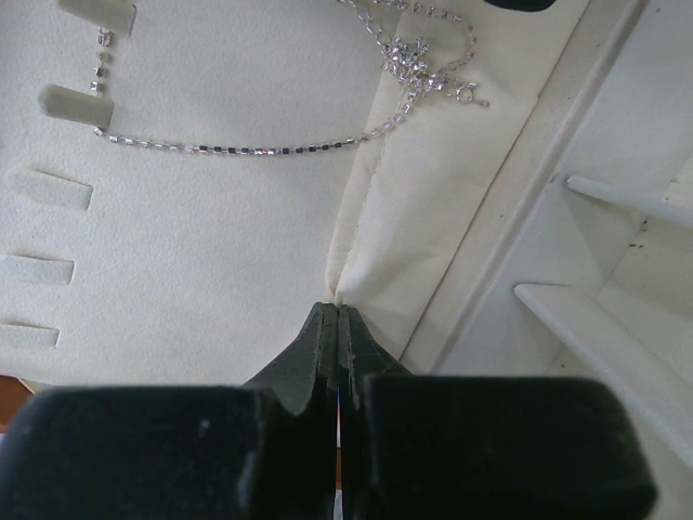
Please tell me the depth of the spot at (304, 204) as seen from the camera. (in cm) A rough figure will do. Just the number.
14
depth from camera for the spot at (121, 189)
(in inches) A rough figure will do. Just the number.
5
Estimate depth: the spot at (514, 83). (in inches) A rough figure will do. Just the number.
5
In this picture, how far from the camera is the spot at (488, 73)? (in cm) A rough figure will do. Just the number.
13
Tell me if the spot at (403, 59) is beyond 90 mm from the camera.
yes
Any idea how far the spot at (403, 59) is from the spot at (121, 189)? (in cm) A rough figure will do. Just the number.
10
